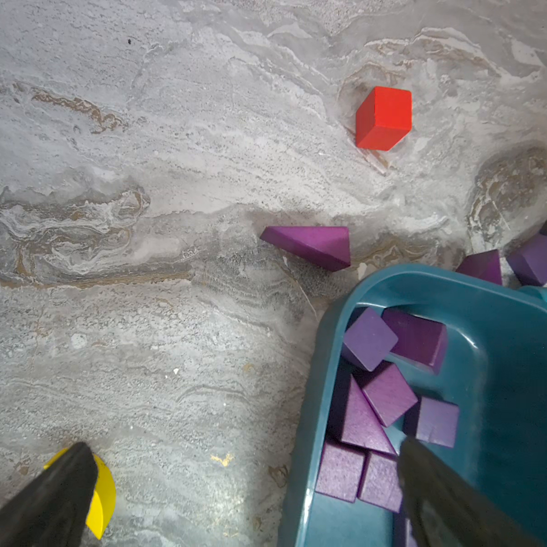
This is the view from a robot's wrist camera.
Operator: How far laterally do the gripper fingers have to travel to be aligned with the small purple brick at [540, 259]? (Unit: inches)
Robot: Right 9.2 in
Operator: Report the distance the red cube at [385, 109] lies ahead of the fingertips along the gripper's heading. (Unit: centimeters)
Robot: Around 18.8 cm
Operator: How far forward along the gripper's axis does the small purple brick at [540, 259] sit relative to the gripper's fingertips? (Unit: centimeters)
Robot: Around 16.0 cm
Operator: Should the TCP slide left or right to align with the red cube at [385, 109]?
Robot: Right
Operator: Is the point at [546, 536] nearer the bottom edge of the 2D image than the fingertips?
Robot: Yes
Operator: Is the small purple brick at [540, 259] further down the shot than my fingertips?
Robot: No
